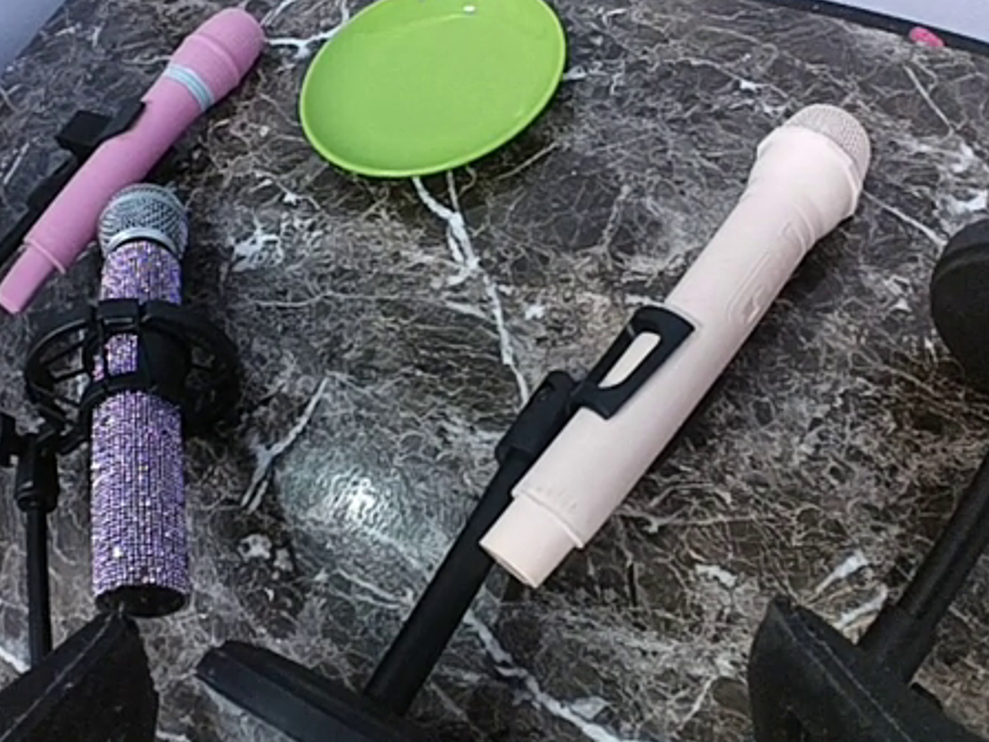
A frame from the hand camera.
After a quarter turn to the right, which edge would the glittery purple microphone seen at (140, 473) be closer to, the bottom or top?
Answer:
Top.
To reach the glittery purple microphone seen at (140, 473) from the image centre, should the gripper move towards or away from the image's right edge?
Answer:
Away from.
